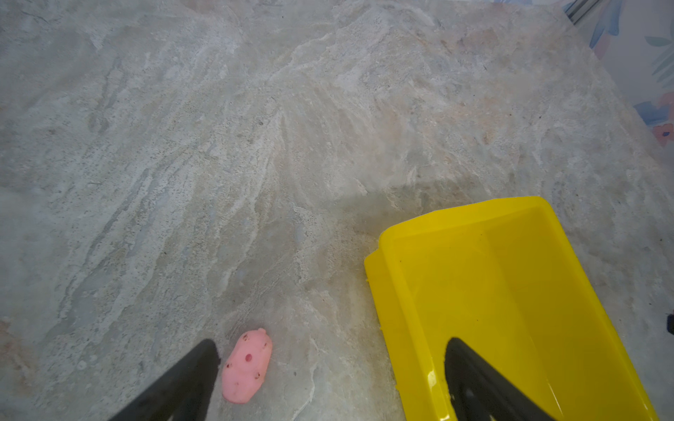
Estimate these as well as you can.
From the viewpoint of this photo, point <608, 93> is 42.6 cm away.
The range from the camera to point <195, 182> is 23.3 cm.
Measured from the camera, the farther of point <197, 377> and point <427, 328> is point <427, 328>.
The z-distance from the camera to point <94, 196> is 21.1 cm.
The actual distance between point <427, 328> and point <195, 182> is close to 26.4 cm.
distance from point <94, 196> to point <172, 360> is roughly 15.2 cm
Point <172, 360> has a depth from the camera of 18.5 cm.
